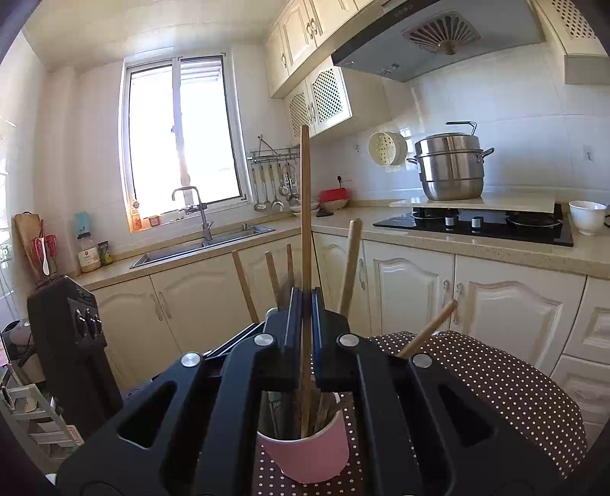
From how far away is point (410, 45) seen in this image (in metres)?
0.68

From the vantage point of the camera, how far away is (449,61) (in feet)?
2.48

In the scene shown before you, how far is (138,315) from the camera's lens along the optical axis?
86.3 cm

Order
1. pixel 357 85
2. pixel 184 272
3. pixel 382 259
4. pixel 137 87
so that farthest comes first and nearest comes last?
pixel 137 87
pixel 357 85
pixel 184 272
pixel 382 259

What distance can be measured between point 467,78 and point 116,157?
7.030 feet

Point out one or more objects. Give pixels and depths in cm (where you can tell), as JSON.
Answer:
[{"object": "sink", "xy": [206, 244]}, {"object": "black hob", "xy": [477, 225], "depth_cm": 56.6}, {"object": "white bowl", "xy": [587, 216]}, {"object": "long wooden chopstick", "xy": [305, 198]}, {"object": "steel pot", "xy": [452, 168], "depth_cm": 70.3}]

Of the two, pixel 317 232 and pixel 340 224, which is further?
pixel 317 232

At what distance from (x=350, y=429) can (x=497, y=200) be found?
0.83 m

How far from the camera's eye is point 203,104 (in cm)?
152.0

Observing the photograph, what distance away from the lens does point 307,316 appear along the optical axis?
122 millimetres

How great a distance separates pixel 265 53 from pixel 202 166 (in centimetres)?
109.5

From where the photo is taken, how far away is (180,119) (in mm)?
1427

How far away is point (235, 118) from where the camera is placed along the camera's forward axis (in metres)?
1.60

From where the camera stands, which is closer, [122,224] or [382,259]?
[382,259]

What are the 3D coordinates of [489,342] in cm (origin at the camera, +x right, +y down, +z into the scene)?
(52.8, 31.0, 47.1)

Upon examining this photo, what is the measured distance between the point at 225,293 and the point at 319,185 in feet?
3.87

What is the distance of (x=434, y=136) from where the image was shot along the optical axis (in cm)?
72.5

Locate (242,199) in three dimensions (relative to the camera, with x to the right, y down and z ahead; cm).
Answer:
(-47.9, -26.6, 170.8)
